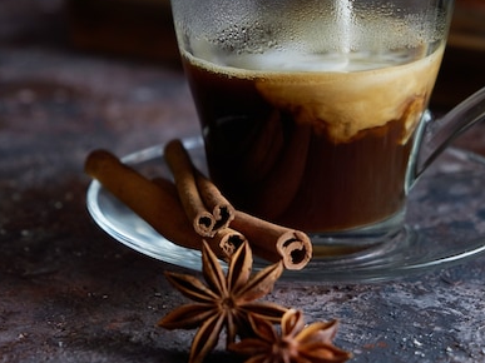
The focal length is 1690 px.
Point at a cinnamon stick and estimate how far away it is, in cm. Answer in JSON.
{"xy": [154, 204], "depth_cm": 50.4}
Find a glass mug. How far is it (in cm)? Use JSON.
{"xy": [327, 54], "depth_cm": 48.2}
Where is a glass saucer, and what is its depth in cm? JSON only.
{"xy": [425, 239], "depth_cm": 50.6}
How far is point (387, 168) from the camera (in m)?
0.504
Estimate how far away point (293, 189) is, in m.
0.497
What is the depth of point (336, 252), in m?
0.498
